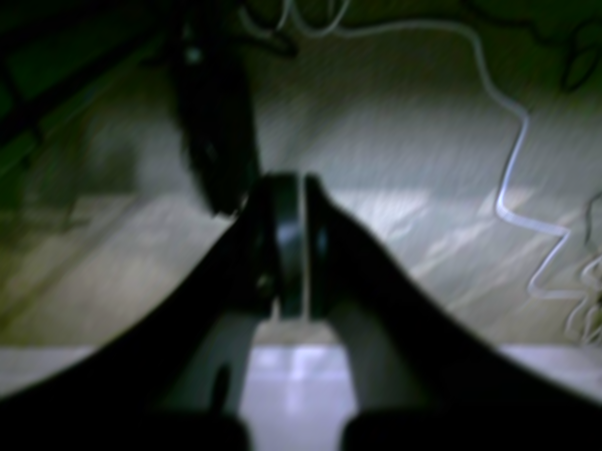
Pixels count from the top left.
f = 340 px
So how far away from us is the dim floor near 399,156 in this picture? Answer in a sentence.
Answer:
Seen from the camera, the dim floor near 399,156 lies at a depth of 66.5 centimetres.
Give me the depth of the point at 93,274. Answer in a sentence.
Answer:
The camera is separated from the point at 93,274 by 90.1 centimetres.
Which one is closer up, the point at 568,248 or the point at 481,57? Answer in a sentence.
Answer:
Comparing how far the point at 568,248 and the point at 481,57 are from the camera, the nearer is the point at 481,57.
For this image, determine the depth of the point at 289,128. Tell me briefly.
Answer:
The depth of the point at 289,128 is 62.1 centimetres.
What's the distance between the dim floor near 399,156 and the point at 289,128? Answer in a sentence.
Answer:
As the crow flies, the dim floor near 399,156 to the point at 289,128 is 22.0 centimetres.
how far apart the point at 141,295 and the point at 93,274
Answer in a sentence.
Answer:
The distance separating the point at 141,295 and the point at 93,274 is roughly 13.2 centimetres.
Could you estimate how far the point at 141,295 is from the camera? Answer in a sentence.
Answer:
The camera sees the point at 141,295 at a depth of 95.4 centimetres.
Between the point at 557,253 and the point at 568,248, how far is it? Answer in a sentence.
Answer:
The point at 557,253 lies at a distance from the point at 568,248 of about 2.5 centimetres.
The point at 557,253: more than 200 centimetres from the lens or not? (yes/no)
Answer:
no
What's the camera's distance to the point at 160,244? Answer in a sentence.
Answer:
The point at 160,244 lies at roughly 83.8 centimetres from the camera.
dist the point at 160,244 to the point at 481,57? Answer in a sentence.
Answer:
Going straight from the point at 160,244 to the point at 481,57 covers 76.5 centimetres.
